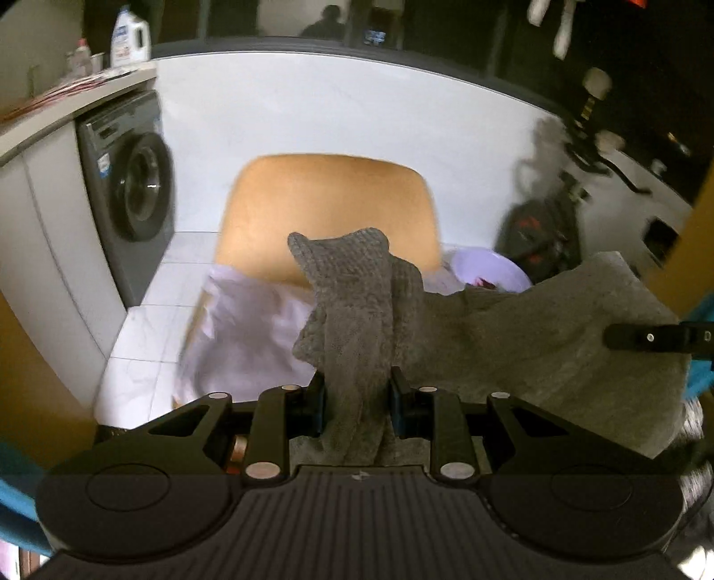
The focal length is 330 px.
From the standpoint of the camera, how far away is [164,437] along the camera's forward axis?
0.064 metres

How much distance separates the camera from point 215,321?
1.515 ft

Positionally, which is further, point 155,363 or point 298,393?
point 155,363

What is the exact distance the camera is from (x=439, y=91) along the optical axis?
1.351 m

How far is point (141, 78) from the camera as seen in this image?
101.5 cm

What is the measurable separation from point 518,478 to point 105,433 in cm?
124.5

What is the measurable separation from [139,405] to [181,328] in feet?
1.229

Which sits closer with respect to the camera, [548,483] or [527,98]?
[548,483]

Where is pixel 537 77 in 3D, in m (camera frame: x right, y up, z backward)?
(0.947, 1.147, -1.291)

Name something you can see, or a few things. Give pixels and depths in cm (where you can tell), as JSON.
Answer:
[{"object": "exercise bike", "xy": [549, 237], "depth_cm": 143.1}, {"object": "folded grey knit sweater", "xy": [513, 339]}, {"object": "lilac garment", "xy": [250, 335], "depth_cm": 45.8}, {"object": "wooden chair", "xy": [326, 201], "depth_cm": 61.2}, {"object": "washing machine", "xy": [130, 196], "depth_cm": 109.2}]

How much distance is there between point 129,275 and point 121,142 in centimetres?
55.5

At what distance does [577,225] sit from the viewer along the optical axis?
4.195 ft

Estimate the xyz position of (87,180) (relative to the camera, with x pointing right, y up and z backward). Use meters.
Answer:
(-0.963, 0.405, -0.834)

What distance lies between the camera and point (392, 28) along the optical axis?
3.905ft

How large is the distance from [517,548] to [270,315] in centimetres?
49.5

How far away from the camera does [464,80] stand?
1.327 metres

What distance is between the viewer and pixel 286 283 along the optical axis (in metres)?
0.613
